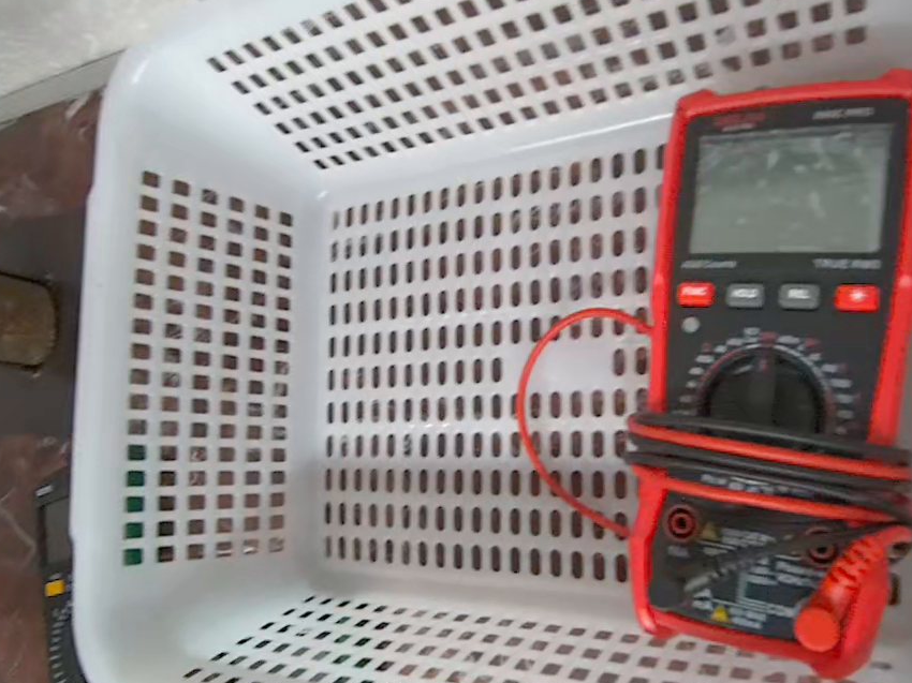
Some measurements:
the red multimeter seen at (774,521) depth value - 22 centimetres
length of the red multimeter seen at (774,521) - 16 centimetres
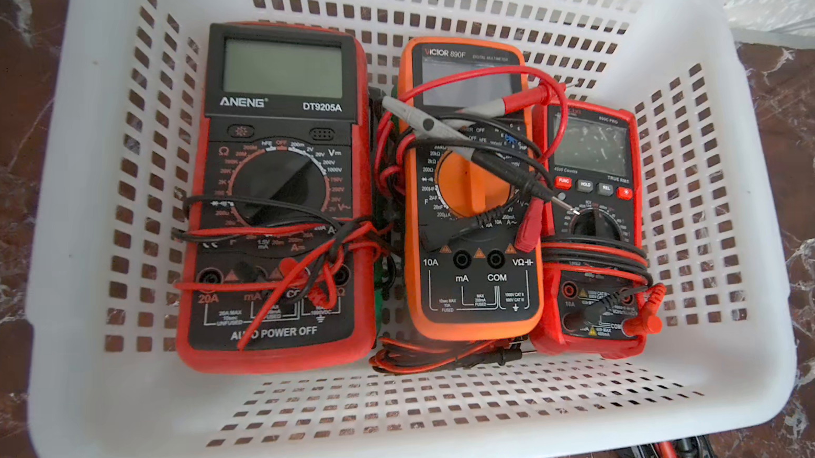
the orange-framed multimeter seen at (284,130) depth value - 19 centimetres
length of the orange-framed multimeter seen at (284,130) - 18 centimetres
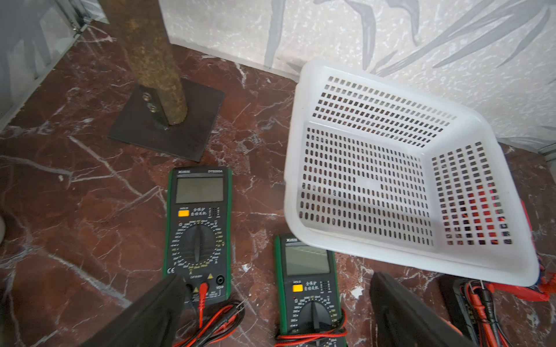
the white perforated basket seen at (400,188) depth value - 37 centimetres
